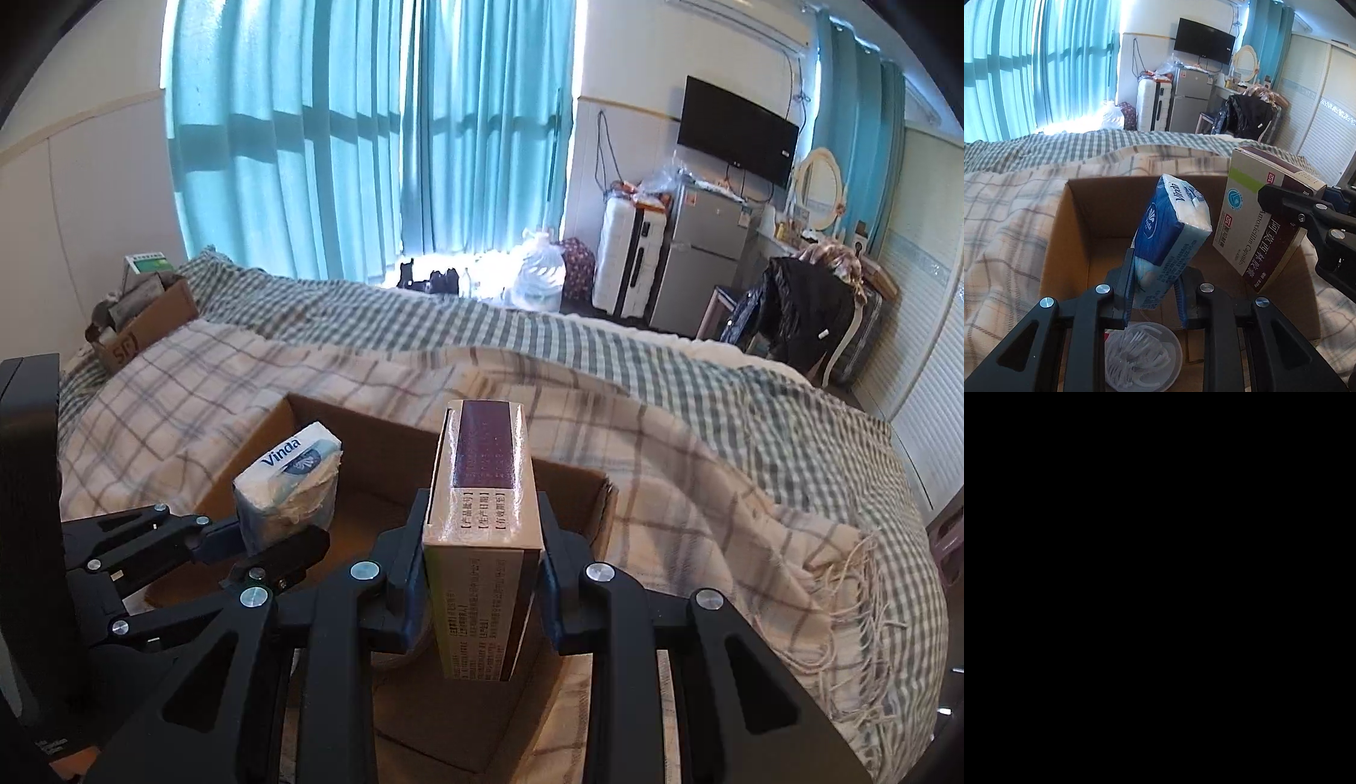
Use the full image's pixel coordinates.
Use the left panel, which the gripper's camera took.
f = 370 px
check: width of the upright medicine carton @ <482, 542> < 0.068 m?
Yep.
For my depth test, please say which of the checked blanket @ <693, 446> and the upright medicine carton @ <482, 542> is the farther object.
The checked blanket is the more distant one.
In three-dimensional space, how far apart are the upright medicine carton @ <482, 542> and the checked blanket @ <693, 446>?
Around 0.27 m, point to point.
